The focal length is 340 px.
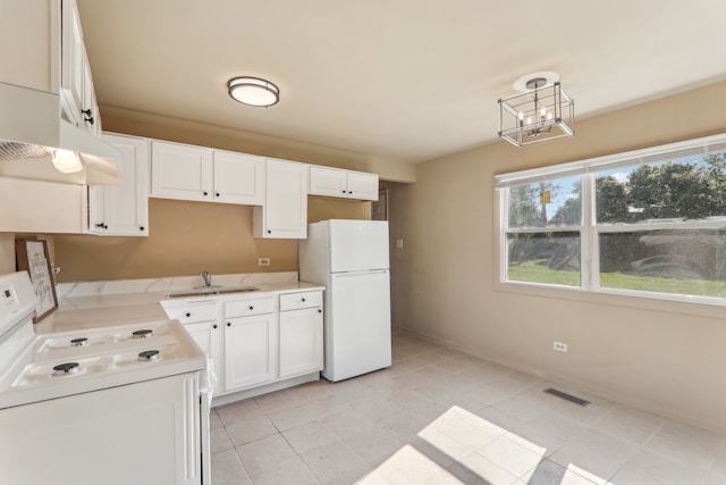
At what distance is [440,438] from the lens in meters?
2.36

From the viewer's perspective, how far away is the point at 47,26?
1.02m

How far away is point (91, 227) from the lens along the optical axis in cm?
200

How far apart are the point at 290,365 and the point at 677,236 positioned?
3.32 meters

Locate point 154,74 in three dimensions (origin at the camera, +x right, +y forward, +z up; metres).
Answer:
(-1.39, 2.30, 1.12)

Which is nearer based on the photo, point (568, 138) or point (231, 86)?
point (231, 86)

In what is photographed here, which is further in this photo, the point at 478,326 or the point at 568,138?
the point at 478,326

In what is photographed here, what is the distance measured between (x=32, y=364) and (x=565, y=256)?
3788mm

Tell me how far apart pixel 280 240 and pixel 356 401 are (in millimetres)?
1810

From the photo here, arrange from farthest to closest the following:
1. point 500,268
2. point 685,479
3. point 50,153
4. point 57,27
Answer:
1. point 500,268
2. point 685,479
3. point 50,153
4. point 57,27

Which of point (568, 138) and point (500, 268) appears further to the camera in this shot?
point (500, 268)

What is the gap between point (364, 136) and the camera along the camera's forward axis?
12.0ft

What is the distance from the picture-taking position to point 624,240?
9.62ft

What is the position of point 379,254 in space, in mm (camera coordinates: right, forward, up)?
(174, 3650, -132)

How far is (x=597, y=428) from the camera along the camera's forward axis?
8.11 feet

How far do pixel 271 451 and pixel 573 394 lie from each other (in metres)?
2.55

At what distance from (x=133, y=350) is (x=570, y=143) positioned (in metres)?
3.67

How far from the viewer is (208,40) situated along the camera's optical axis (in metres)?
1.92

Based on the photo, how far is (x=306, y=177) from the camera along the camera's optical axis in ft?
11.5

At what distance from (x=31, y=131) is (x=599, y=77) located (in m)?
2.97

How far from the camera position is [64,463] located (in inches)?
41.6

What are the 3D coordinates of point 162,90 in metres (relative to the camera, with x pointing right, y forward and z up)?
(-1.47, 2.54, 1.12)

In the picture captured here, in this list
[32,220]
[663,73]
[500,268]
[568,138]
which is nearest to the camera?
[32,220]
